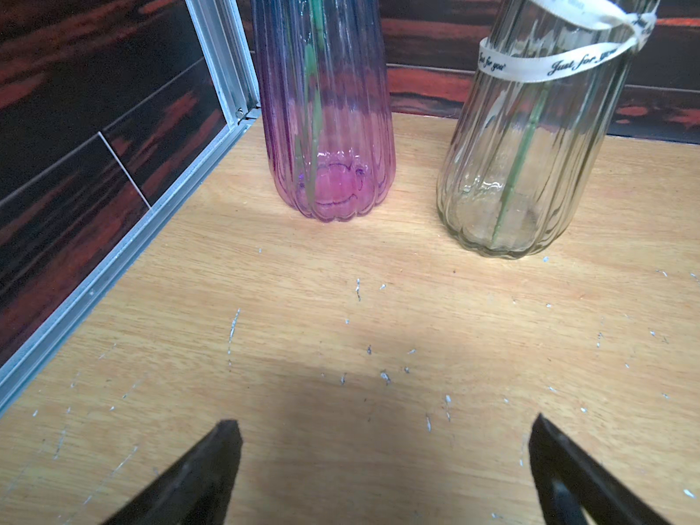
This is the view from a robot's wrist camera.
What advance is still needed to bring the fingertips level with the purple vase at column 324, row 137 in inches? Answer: About 6.3 in, forward only.
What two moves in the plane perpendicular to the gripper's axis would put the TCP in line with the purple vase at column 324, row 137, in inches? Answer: You'd move 1.5 in left and 2.8 in up.
